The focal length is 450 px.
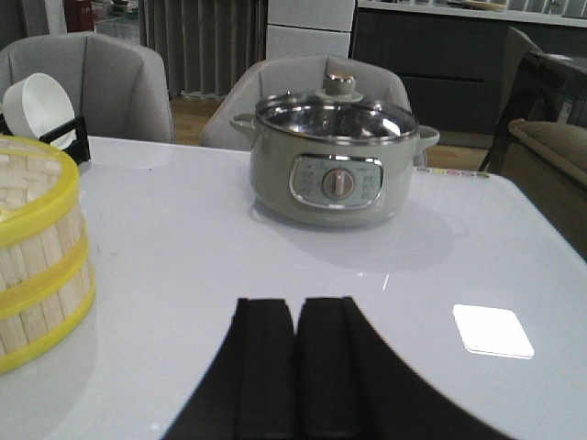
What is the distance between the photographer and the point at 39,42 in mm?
997

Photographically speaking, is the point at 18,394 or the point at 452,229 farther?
the point at 452,229

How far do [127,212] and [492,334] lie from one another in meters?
0.491

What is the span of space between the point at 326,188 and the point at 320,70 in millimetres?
523

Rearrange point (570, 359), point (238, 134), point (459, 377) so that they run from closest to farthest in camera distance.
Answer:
point (459, 377) < point (570, 359) < point (238, 134)

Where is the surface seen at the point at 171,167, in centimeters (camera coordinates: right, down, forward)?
(-20.8, -7.4, 79.5)

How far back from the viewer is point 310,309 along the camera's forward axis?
0.111 m

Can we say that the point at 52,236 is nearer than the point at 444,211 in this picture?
Yes

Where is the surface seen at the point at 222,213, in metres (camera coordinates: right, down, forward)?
(-0.100, 0.005, 0.663)

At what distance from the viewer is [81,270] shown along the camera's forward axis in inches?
17.13

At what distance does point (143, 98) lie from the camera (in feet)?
3.110

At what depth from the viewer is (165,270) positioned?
529 mm

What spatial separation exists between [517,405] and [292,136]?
37.3cm

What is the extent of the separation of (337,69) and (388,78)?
114 millimetres

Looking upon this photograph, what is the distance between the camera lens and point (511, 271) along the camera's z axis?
1.926ft

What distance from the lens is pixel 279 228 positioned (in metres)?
0.635

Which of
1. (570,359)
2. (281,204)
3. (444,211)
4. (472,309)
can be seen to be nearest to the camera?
(570,359)

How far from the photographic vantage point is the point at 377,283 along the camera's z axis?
0.538 m

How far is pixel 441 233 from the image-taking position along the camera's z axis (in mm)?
662

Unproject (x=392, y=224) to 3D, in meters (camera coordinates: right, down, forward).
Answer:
(0.152, 0.022, 0.675)

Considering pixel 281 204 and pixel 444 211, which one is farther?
pixel 444 211

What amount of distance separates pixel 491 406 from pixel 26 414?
1.246 feet

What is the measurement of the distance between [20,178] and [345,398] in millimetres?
392
